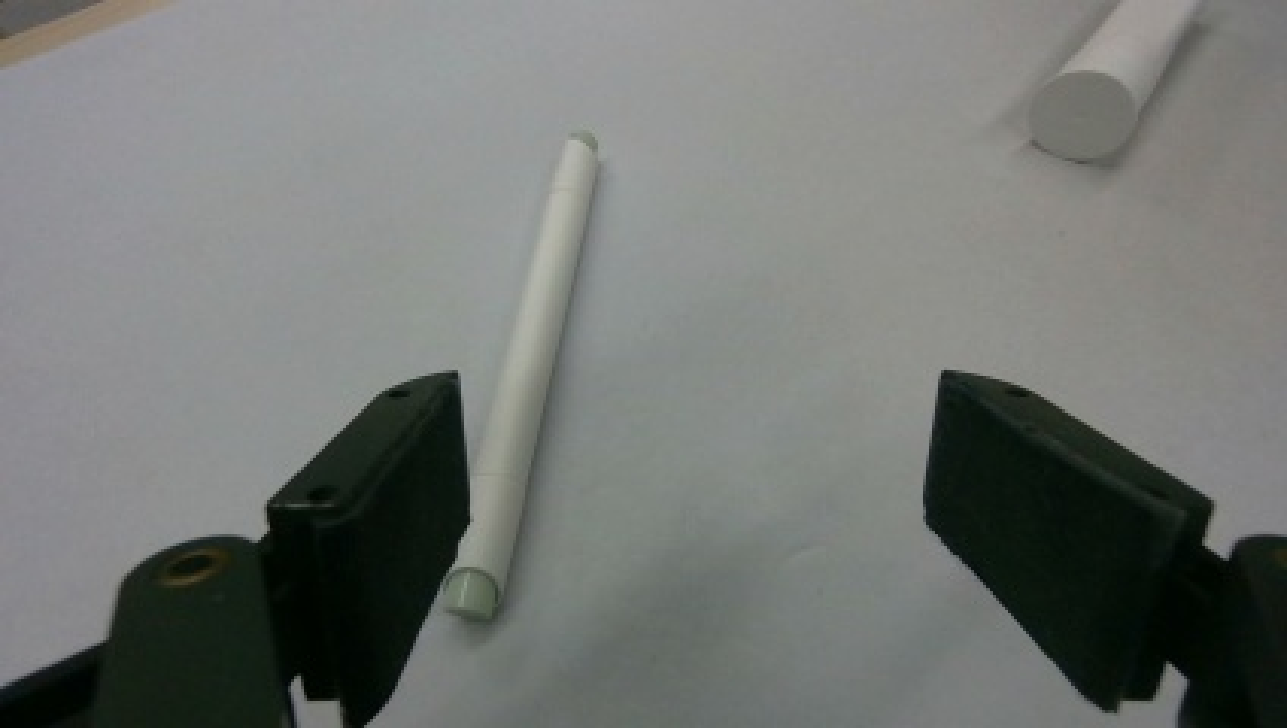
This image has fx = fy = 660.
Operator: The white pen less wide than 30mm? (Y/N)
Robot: Y.
